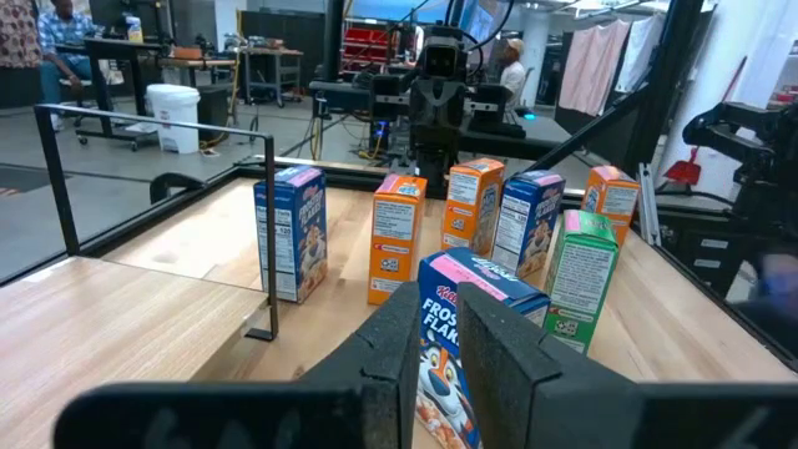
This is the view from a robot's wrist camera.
Q1. Are the gripper fingertips closer than 20 cm to the small orange cardboard cereal box at 478,175?
A1. No

Q2. How far in the gripper's pointing direction does the blue cereal box at 301,211 lie beyond the fingertips (cm)? Digits only.
A2. 26.6

Q3. Looking at this photo, what's the depth of the green cereal box at 586,248 (cm)? Digits only.
A3. 31.4

Q4. Please report the left/right offset of the green cereal box at 586,248 from the gripper. In cm, please.
A4. right: 13.3

Q5. Check: the blue cereal box at 301,211 lies to the left of the end effector?
A5. Yes

